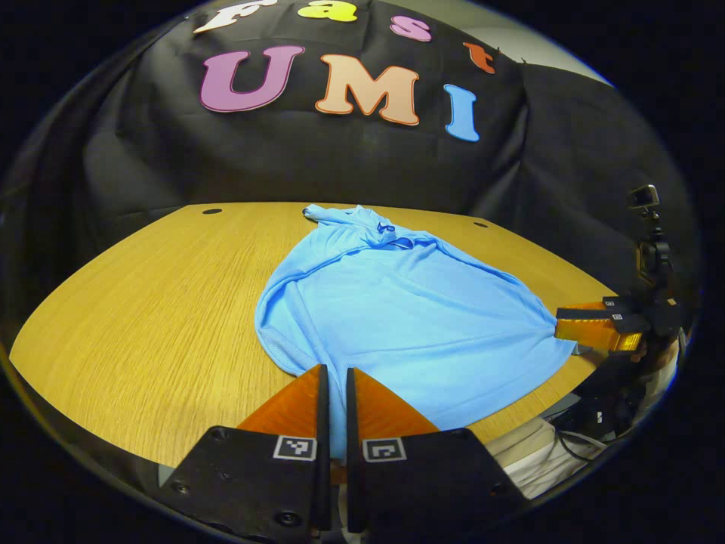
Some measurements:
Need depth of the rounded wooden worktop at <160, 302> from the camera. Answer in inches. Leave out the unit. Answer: 7.1
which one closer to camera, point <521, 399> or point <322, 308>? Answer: point <521, 399>
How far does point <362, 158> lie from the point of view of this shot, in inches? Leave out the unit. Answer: 25.8
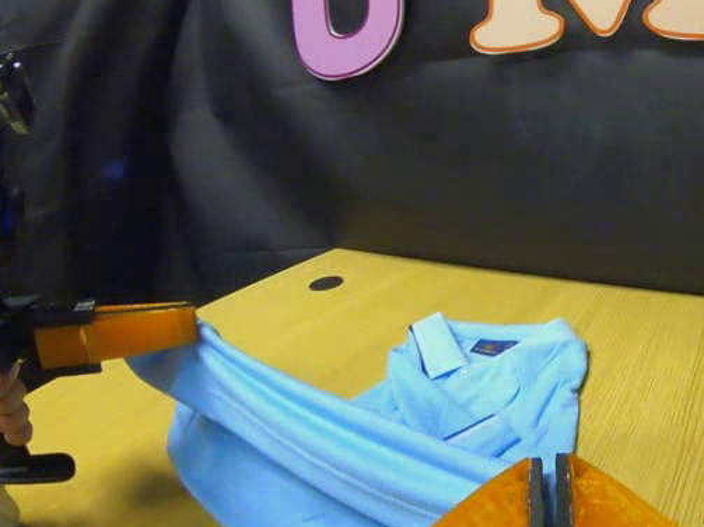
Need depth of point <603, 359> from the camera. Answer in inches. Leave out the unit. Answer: 13.9
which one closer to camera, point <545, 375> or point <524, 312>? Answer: point <545, 375>
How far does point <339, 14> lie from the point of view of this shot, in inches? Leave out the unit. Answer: 23.7
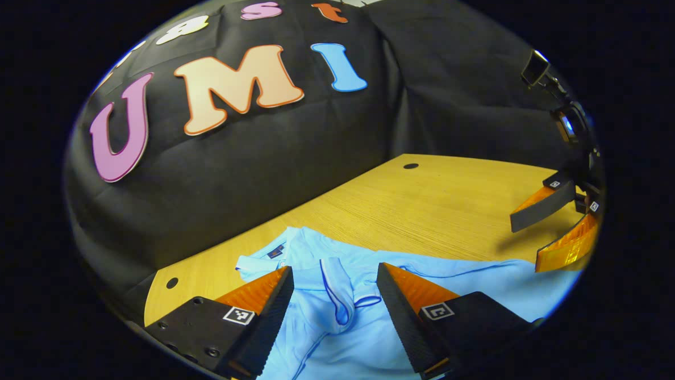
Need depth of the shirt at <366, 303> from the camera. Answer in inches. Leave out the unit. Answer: 6.3
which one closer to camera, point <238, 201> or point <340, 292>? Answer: point <340, 292>
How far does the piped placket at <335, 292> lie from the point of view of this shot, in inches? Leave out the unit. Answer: 6.9
